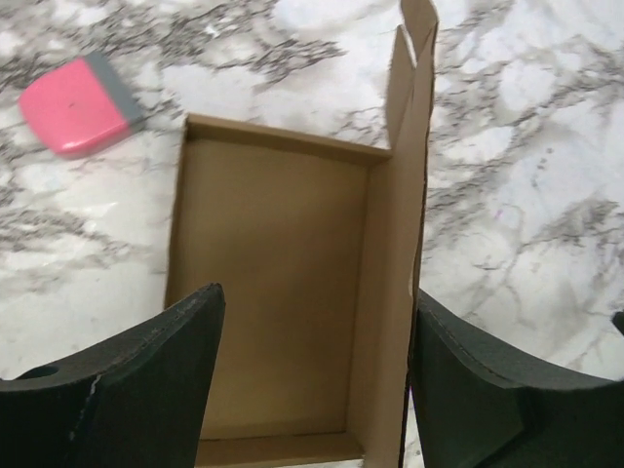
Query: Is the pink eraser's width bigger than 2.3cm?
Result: Yes
